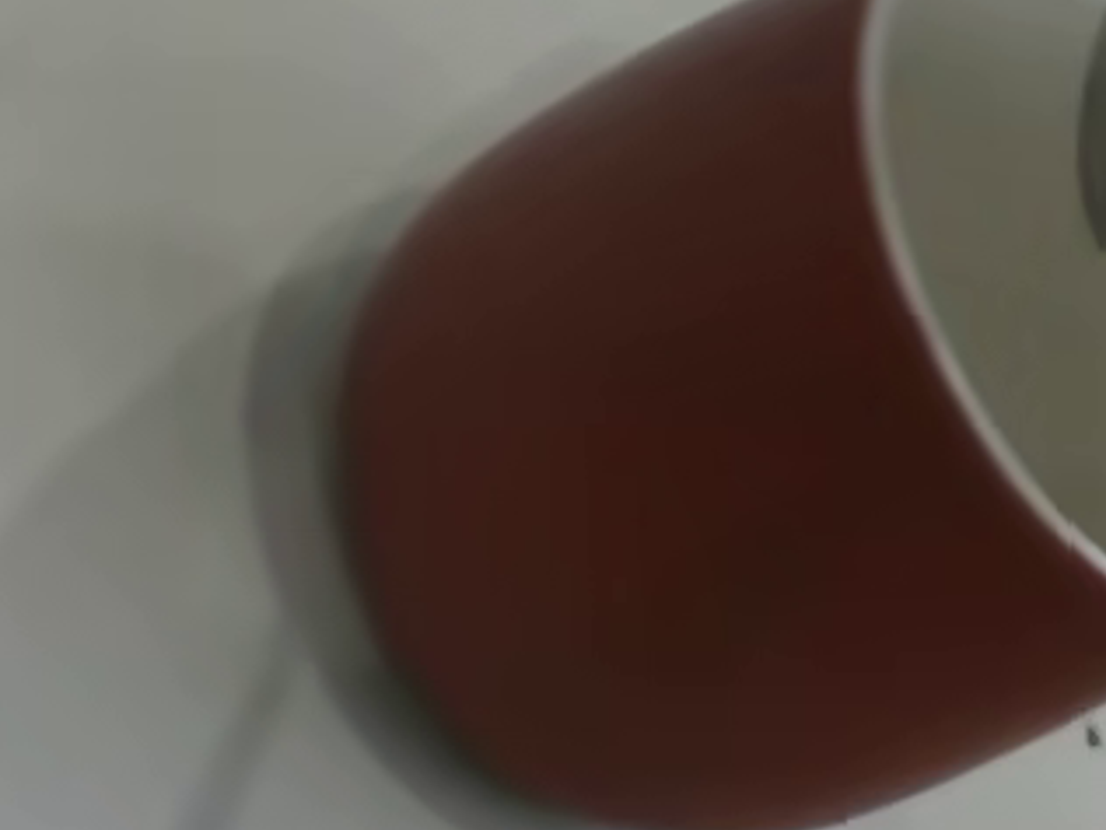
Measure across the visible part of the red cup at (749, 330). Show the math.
True span ≈ 8.7 cm
Endpoints: (632, 62), (944, 774)
Apparent span = √((944 − 632)² + (774 − 62)²) = 777 px
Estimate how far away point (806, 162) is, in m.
0.21
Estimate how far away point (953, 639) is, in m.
0.22
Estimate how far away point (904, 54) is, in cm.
24.5
